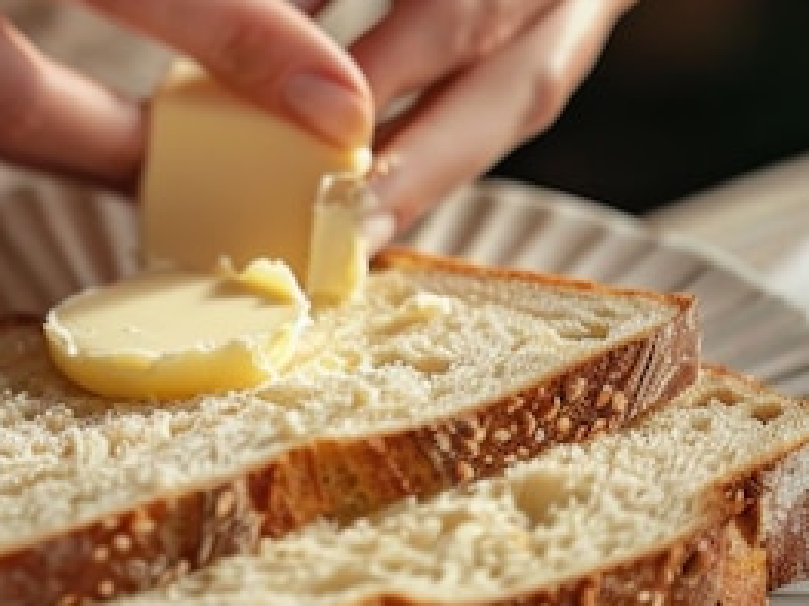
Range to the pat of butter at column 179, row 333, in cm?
It's 54.0 cm away.
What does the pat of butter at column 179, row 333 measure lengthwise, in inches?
I'd guess 1.6 in.
